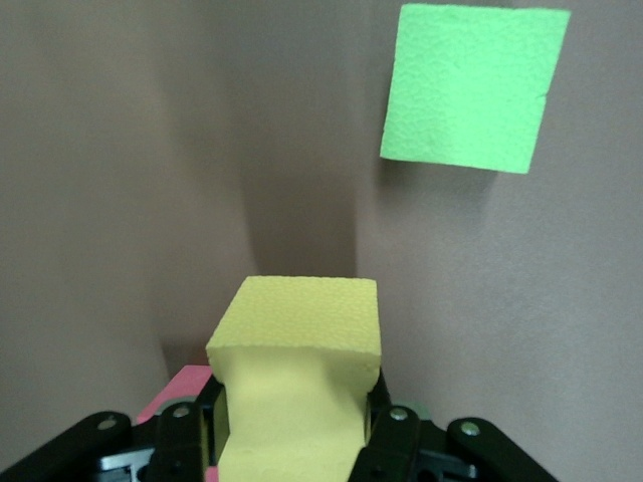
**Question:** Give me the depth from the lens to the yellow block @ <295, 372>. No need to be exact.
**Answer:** Roughly 0.13m from the viewpoint.

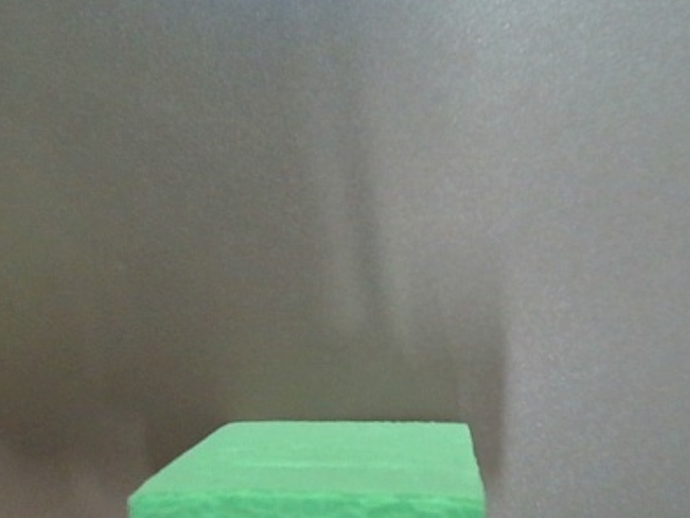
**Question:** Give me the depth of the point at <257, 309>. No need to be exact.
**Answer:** Roughly 0.17m from the viewpoint.

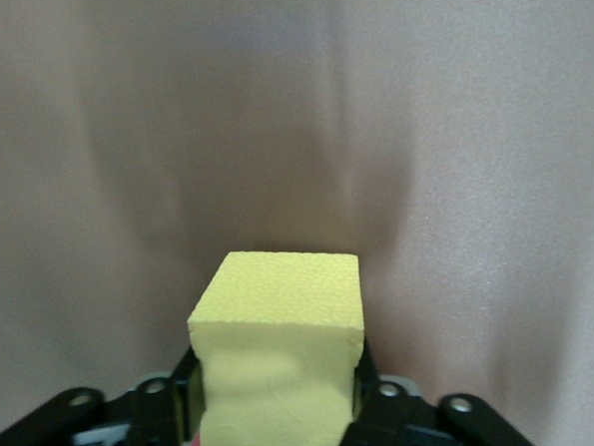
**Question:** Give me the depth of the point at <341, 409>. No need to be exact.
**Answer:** Roughly 0.14m from the viewpoint.

